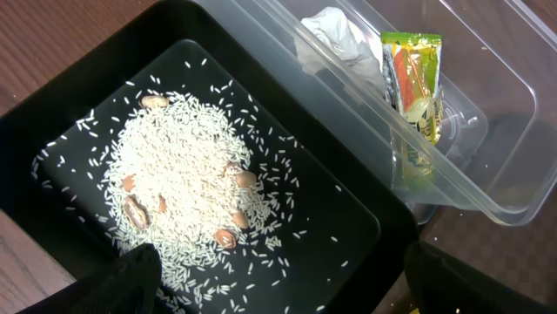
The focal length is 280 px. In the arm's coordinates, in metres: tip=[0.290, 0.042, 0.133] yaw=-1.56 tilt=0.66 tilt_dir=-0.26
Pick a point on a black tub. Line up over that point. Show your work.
Black tub: pixel (357, 214)
Spot straight below the gripper: (245, 228)
Gap right in the picture ≈ 0.098 m
Gap up in the picture ≈ 0.012 m
Picture right, in the arm's axes = (cos(yaw), sin(yaw)) = (cos(-1.56), sin(-1.56)) = (0.011, -1.000)
Picture up, in the arm's axes = (-sin(yaw), cos(yaw)) = (1.000, 0.011)
Move = gap right × picture right + gap up × picture up = 0.098 × (0.011, -1.000) + 0.012 × (1.000, 0.011) = (0.013, -0.098) m
Target = tip + move = (0.290, 0.042) + (0.013, -0.098) = (0.303, -0.056) m
Length of the move = √(0.013² + (-0.098)²) = 0.099 m
Lined up before moving (within 0.02 m)? 0.099 ≥ 0.02, so no
